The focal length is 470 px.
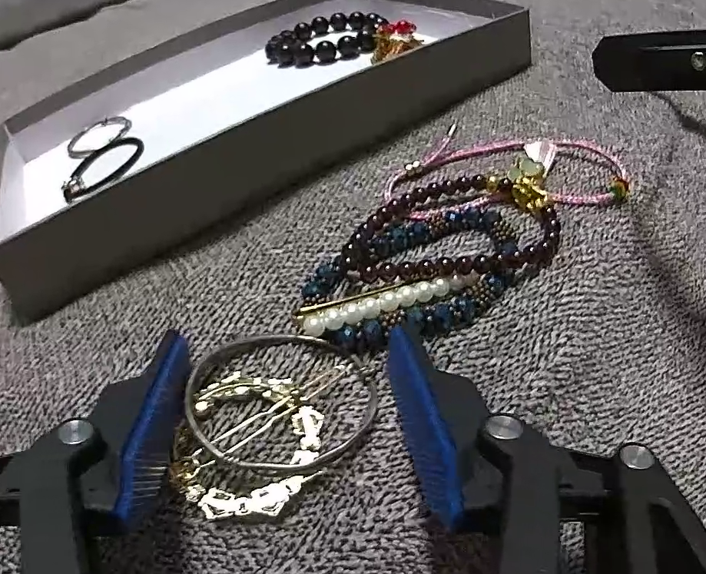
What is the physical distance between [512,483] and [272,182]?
142 millimetres

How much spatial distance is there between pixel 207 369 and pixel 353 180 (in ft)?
0.315

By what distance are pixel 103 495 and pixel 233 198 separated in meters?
0.127

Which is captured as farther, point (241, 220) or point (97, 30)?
point (97, 30)

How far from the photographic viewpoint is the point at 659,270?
14.2 cm

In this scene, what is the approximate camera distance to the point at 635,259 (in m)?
0.142

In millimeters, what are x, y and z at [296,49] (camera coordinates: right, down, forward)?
(-35, -157, 284)

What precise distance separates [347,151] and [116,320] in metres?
0.114

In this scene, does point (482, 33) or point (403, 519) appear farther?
point (482, 33)

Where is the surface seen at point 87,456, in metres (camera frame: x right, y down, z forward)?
(-0.044, 0.031, 0.069)

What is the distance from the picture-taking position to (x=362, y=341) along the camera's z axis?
0.129 m

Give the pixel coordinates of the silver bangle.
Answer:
[283,405]

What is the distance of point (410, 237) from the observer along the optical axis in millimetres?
154

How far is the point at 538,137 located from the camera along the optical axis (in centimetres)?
18.8

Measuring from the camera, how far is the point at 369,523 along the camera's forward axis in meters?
0.098

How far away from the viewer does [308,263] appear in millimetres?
154

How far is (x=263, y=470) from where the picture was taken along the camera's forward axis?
0.343ft

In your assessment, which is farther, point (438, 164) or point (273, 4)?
point (273, 4)
